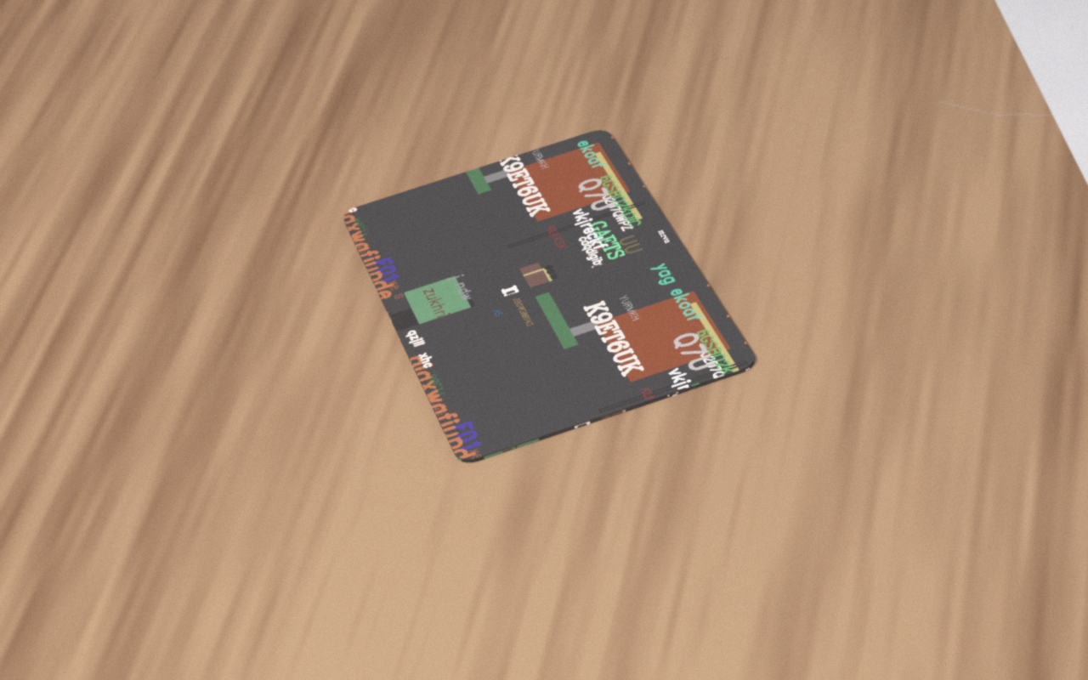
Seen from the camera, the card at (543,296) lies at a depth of 0.539 m.
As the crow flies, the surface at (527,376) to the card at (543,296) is 0.023 m.
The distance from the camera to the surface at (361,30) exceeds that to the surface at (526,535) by 0.142 m.
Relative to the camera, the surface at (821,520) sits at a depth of 0.478 m.
